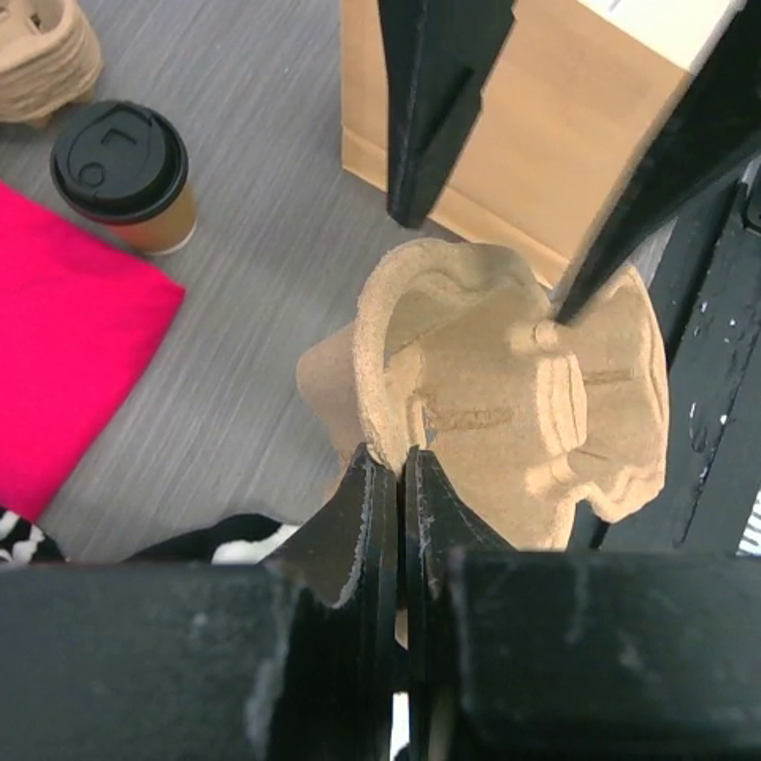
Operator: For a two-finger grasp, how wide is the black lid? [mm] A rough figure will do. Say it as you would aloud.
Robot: eighty-four millimetres
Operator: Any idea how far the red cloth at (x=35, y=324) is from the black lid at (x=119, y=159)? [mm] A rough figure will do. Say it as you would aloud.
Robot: one hundred forty-five millimetres
